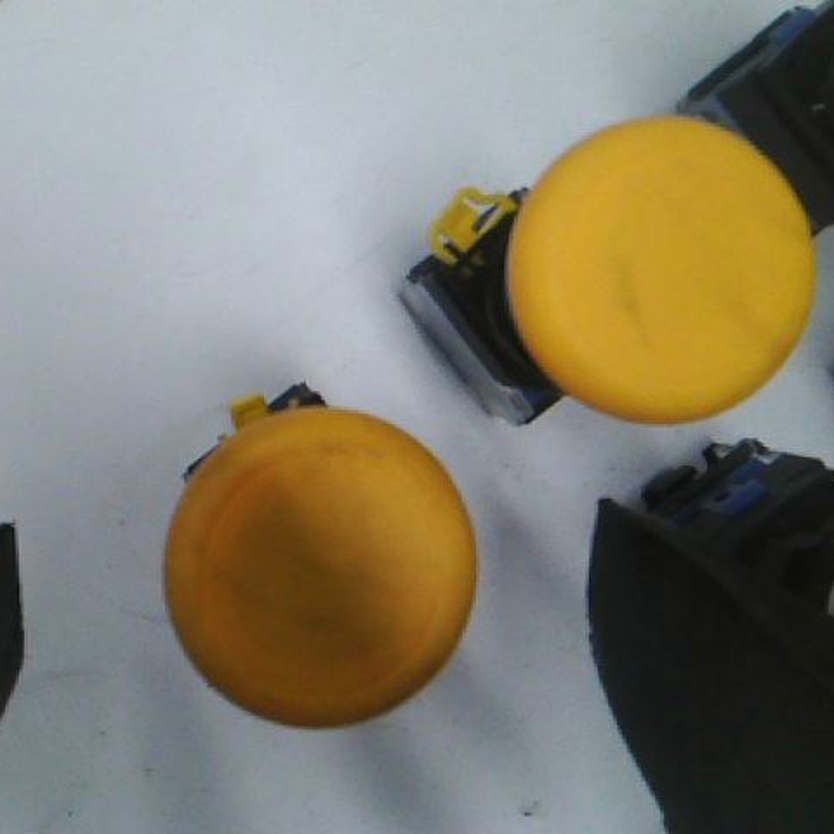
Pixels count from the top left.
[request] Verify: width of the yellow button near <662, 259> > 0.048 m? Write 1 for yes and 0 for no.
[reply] 0
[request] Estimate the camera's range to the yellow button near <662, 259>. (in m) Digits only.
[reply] 0.105
